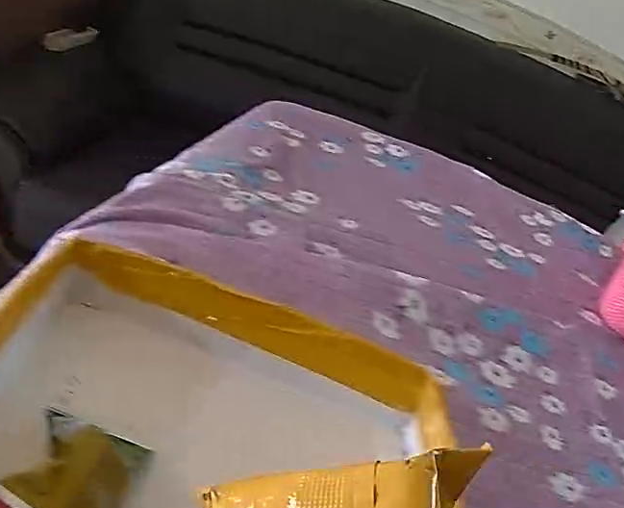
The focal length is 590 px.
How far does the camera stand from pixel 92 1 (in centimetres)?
153.0

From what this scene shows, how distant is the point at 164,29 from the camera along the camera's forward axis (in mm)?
1519

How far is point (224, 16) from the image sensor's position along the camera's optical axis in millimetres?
1508

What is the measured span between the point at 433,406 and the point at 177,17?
1.48 m

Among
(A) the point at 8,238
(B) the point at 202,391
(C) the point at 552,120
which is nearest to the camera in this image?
(B) the point at 202,391

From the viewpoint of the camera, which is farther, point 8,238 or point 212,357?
point 8,238

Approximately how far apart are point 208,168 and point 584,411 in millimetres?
374

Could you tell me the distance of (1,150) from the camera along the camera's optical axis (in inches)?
44.41

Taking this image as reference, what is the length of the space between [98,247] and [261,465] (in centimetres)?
14.6

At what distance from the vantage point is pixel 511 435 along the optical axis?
362 mm

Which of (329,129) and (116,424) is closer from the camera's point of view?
(116,424)

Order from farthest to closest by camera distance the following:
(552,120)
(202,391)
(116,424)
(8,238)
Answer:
(552,120) > (8,238) > (202,391) > (116,424)

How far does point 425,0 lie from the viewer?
1.62m

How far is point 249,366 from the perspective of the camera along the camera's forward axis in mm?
326

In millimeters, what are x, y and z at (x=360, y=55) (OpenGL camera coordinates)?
(120, 527, -1498)

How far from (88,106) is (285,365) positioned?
1.21 m

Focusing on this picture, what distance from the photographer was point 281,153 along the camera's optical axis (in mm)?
610

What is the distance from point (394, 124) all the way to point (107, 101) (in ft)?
2.37

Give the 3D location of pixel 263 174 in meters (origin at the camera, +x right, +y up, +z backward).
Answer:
(-0.045, 0.076, -0.559)

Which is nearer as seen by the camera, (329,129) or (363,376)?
(363,376)

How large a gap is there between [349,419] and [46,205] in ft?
3.32

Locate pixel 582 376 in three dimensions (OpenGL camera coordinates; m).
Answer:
(0.219, -0.091, -0.438)

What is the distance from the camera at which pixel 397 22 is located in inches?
58.84
